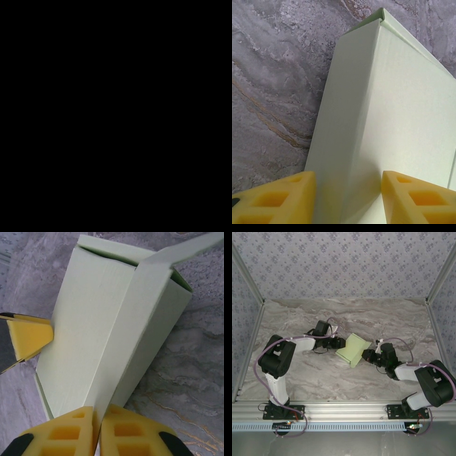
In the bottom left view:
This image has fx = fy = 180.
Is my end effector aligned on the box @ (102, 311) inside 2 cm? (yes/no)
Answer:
no
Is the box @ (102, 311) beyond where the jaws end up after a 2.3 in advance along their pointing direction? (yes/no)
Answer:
no
